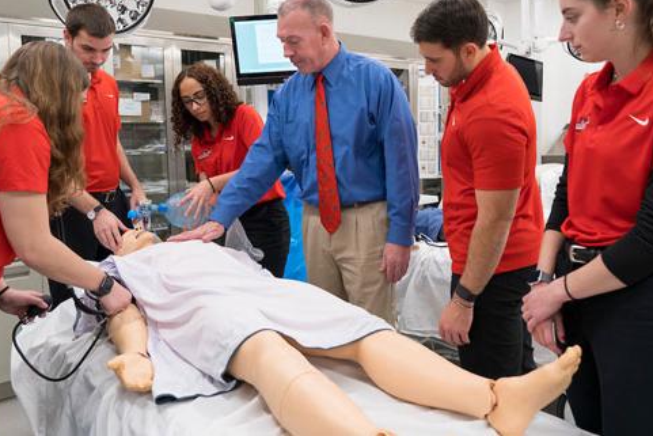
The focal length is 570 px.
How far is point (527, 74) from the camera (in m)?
4.469
